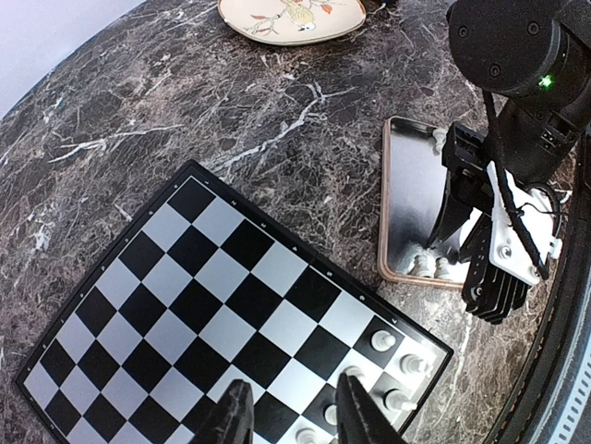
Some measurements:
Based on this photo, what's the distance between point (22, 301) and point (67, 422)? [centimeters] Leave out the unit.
13.0
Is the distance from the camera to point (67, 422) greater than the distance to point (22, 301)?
No.
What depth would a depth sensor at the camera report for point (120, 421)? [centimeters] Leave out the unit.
19.1
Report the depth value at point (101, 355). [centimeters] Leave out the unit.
20.9
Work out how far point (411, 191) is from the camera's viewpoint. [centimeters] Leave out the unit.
28.6
